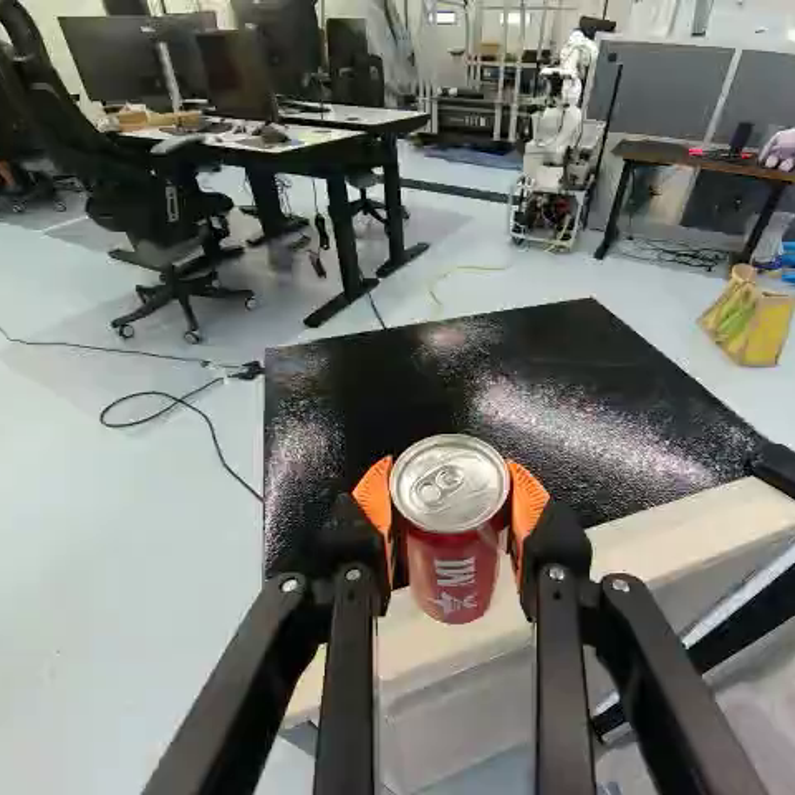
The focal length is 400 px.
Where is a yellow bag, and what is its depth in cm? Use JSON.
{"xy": [747, 322], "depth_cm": 183.7}
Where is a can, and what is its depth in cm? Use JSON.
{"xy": [449, 481], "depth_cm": 18.3}
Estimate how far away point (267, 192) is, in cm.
289.4
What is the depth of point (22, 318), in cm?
202.2
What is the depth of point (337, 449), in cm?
36.8
